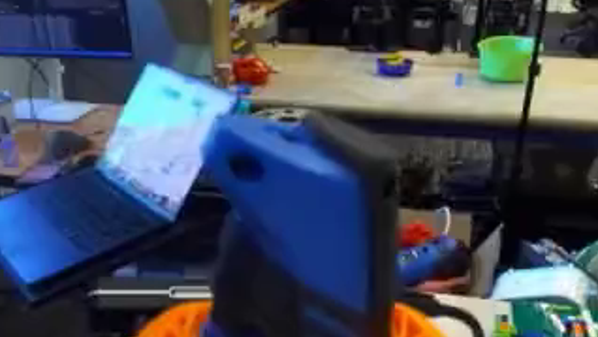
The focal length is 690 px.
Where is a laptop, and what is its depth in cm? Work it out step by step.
Pixel: (59, 230)
Endpoints: (6, 271), (226, 92)
Span in pixels = √((226 − 6)² + (271 − 92)²) = 284 px
True span ≈ 43.5 cm
Distance = focal length × true span ÷ span in pixels = 690 × 43.5 ÷ 284 = 105.7 cm
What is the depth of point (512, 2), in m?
3.05
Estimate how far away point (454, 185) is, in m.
3.44
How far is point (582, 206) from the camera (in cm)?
244.2
